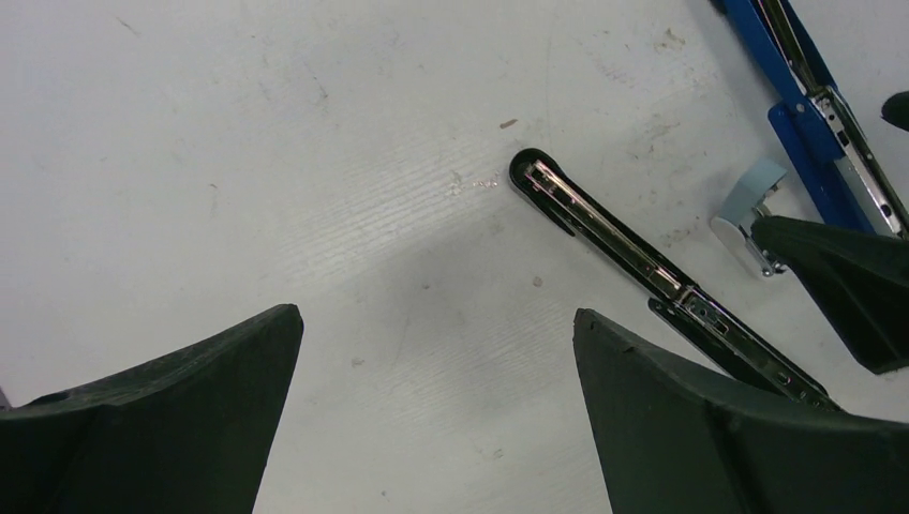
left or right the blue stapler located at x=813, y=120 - Right.
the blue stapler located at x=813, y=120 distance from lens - 29.6 cm.
